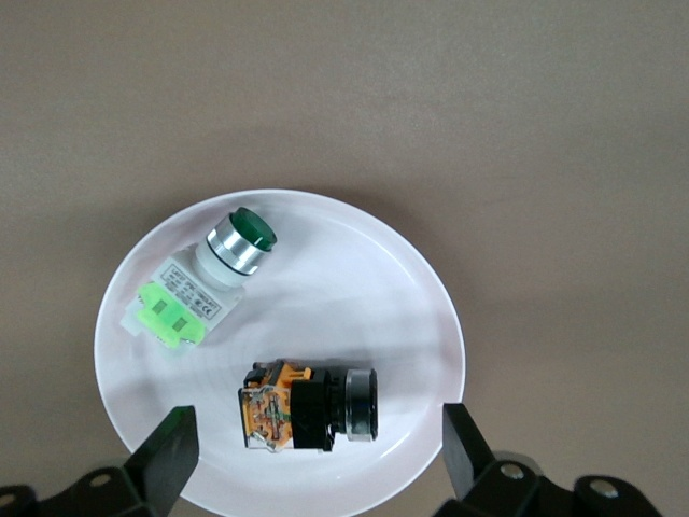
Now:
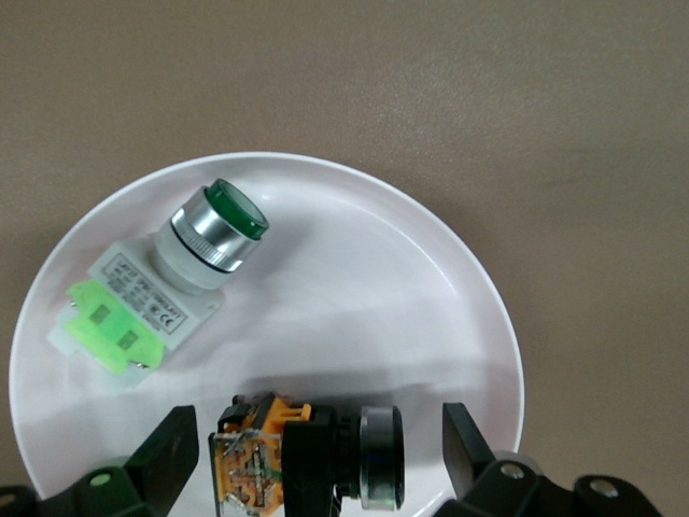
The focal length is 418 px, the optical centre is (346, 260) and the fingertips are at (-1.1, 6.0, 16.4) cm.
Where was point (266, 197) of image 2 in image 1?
[275, 217]
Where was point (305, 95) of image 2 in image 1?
[301, 140]
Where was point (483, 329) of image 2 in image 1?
[436, 311]
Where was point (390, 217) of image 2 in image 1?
[367, 231]
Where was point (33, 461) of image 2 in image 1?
[112, 411]
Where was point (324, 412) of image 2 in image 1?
[320, 373]
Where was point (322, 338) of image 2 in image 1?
[318, 319]
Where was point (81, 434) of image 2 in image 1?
[145, 391]
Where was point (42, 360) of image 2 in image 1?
[116, 338]
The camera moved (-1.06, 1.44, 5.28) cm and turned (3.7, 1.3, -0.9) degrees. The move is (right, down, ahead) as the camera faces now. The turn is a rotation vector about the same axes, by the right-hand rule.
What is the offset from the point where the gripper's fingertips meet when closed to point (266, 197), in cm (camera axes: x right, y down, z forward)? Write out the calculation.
In image 1: (275, 217)
Lens distortion: small
Without the rotation = (275, 217) rotated by (-3.7, -1.3, 0.9) degrees = (266, 243)
Disparity in y = 243 − 197 = 46 px
Pixels from centre = 243 − 260 = -17 px
Depth = (focal length × move down − pixels from centre × move ahead) ÷ disparity = (418 × 1.44 − (-17) × 5.28) ÷ 46 = (601.92 − (-89.76)) ÷ 46 = 691.68 ÷ 46 = 15.0 cm
Right of the camera = (x − centre x) × depth ÷ focal length = (266 − 346) × 15.0 ÷ 418 = -2.9 cm
Down from the camera = (y − centre y) × depth ÷ focal length = (197 − 260) × 15.0 ÷ 418 = -2.3 cm
From the fingertips = (right, down, depth) − fingertips = (-2.9, -2.3, 15.0) − (-1.1, 6.0, 16.4) = (-1.8, -8.3, -1.4) cm
Would the fingertips close on that exact spot? no
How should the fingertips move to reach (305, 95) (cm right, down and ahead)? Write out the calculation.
In image 1: (301, 140)
Lens distortion: small
Without the rotation = (301, 140) rotated by (-3.7, -1.3, 0.9) degrees = (294, 168)
Disparity in y = 168 − 95 = 73 px
Pixels from centre = 168 − 260 = -92 px
Depth = (focal length × move down − pixels from centre × move ahead) ÷ disparity = (418 × 1.44 − (-92) × 5.28) ÷ 73 = (601.92 − (-485.76)) ÷ 73 = 1087.68 ÷ 73 = 14.9 cm
Right of the camera = (x − centre x) × depth ÷ focal length = (305 − 346) × 14.9 ÷ 418 = -1.5 cm
Down from the camera = (y − centre y) × depth ÷ focal length = (95 − 260) × 14.9 ÷ 418 = -5.9 cm
From the fingertips = (right, down, depth) − fingertips = (-1.5, -5.9, 14.9) − (-1.1, 6.0, 16.4) = (-0.4, -11.9, -1.5) cm
Would the fingertips close on that exact spot? no
